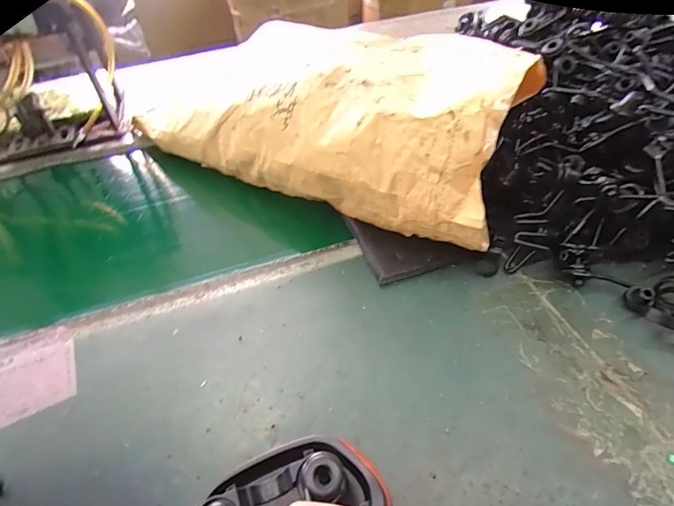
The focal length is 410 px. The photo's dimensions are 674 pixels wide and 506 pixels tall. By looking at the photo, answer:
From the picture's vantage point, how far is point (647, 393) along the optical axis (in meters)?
0.480

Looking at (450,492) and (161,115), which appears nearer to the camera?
(450,492)

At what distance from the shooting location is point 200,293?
634 millimetres

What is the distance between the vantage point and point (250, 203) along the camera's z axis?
859 mm

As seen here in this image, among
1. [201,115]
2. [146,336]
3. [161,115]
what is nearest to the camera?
[146,336]

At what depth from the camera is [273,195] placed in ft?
2.770

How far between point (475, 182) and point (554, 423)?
29.2 cm

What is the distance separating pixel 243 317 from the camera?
1.970 ft

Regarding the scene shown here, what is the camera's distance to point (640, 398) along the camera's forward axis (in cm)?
47.5

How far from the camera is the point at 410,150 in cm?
53.1

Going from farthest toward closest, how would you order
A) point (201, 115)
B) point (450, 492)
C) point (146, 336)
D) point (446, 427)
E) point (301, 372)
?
point (201, 115), point (146, 336), point (301, 372), point (446, 427), point (450, 492)

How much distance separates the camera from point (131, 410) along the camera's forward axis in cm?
50.0

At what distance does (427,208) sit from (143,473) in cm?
45.9

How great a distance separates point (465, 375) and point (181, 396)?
35.8cm

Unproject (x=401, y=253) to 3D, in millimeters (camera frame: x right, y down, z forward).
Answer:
(100, 1, 634)

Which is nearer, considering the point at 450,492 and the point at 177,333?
the point at 450,492

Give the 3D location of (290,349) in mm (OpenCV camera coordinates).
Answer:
(-63, 130, 554)

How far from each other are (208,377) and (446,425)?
0.989 ft

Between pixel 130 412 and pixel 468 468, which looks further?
pixel 130 412

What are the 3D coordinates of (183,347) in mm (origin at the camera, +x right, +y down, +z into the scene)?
(-215, 132, 573)

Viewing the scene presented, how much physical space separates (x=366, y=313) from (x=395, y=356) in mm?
77

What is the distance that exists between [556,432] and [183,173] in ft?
2.979

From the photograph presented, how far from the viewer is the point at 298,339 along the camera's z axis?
0.565 metres
